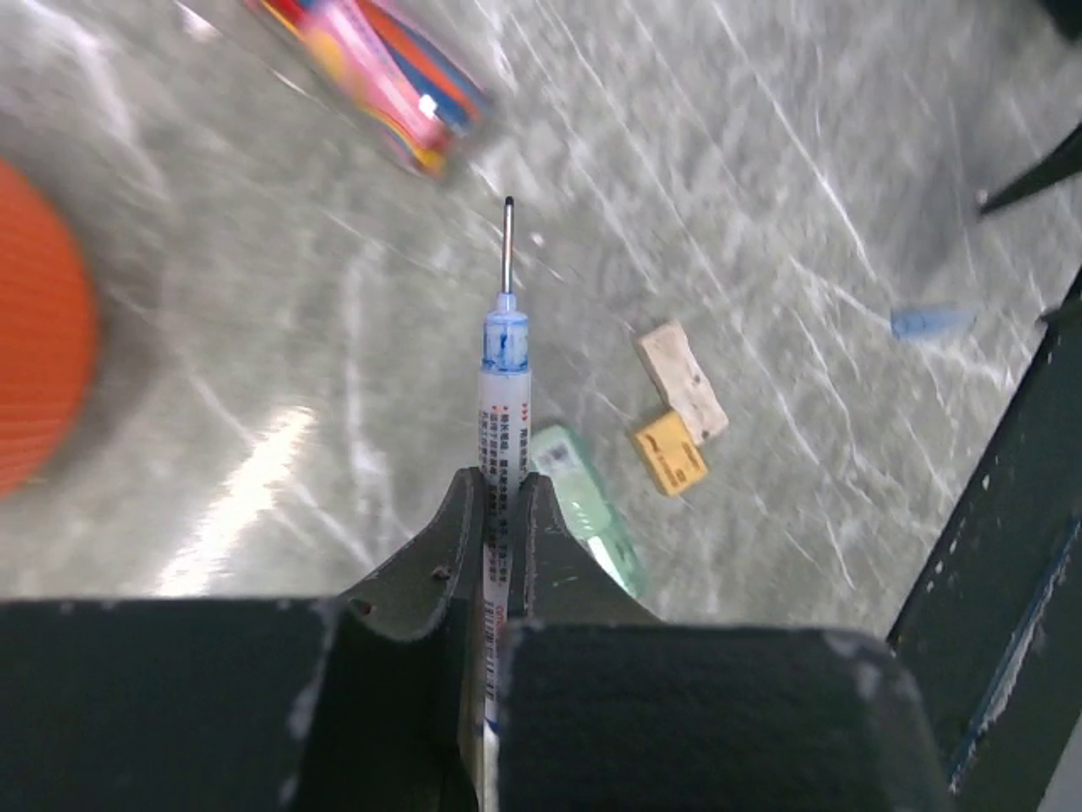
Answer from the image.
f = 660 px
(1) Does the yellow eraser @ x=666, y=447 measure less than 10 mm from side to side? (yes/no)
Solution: no
